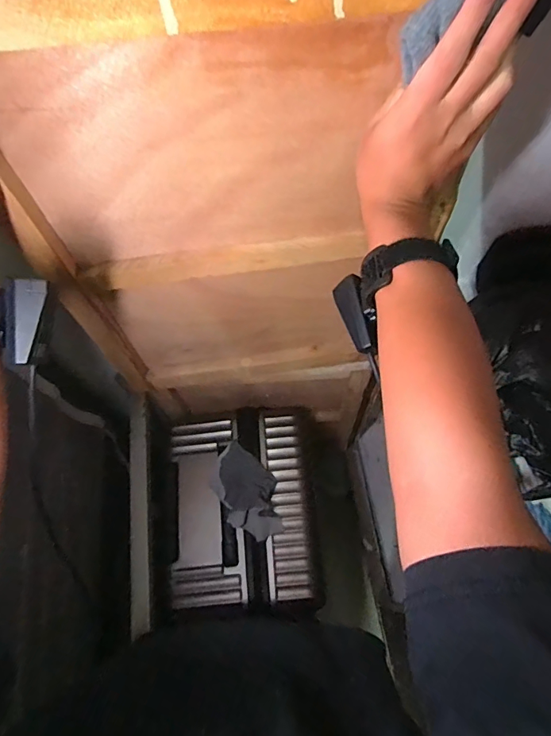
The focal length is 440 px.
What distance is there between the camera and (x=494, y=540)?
0.713 ft

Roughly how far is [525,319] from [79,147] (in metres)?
0.55

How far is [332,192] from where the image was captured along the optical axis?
44.0 cm

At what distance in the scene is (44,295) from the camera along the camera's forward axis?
0.35 metres

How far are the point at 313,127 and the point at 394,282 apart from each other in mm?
162

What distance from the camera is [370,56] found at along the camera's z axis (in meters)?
0.32

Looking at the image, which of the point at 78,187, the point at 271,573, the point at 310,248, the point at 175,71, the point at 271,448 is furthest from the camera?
the point at 271,448

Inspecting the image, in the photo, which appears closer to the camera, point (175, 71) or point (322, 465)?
point (175, 71)

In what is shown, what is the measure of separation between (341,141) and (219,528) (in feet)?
2.12

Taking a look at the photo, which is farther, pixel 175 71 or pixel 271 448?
pixel 271 448

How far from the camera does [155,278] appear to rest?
0.50 m

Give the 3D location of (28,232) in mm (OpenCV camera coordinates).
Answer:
(-232, -127, 415)

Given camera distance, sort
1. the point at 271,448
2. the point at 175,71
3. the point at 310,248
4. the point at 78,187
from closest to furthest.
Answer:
the point at 175,71, the point at 78,187, the point at 310,248, the point at 271,448

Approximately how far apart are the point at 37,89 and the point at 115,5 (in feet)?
0.32

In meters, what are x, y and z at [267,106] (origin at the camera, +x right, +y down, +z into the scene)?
(-0.007, -0.209, 0.353)

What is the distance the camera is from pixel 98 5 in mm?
264

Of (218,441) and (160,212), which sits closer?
(160,212)

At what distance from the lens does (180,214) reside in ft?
1.47

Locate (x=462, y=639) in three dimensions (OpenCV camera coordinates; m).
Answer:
(0.087, 0.127, 0.207)

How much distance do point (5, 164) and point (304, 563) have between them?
71.4 cm

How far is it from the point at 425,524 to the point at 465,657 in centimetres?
6.1

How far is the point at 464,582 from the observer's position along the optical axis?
0.701 feet

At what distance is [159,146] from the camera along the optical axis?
1.239 ft
